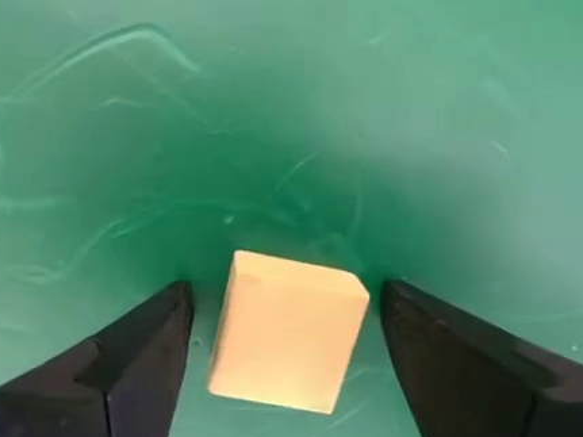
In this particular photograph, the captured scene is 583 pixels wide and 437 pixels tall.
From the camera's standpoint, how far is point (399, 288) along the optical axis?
0.10 m

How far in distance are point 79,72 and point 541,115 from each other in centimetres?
9.7

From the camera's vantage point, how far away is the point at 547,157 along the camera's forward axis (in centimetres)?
10.4

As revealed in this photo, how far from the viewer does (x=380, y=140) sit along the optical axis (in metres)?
0.10

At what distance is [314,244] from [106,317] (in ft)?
0.17

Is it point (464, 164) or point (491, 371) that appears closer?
point (491, 371)

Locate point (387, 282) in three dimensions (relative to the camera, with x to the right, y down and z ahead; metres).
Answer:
(0.022, 0.015, 0.107)

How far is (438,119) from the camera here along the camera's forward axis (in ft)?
0.32

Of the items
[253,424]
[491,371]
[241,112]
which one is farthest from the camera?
[253,424]

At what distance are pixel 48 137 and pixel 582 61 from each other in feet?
0.36

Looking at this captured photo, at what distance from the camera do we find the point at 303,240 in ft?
0.33

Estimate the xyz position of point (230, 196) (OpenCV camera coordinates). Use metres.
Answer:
(-0.014, -0.005, 0.095)

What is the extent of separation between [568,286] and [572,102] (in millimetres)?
46

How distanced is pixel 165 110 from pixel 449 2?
0.196ft

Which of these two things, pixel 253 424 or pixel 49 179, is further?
pixel 253 424

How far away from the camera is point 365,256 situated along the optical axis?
10.6cm

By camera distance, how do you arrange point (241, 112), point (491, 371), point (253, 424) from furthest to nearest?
point (253, 424) → point (241, 112) → point (491, 371)

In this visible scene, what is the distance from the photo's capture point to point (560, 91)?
99 mm

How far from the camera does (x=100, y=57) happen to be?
81 mm

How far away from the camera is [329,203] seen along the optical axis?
0.10m

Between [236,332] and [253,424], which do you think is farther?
[253,424]

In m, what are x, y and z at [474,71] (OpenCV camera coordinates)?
(0.037, -0.030, 0.095)
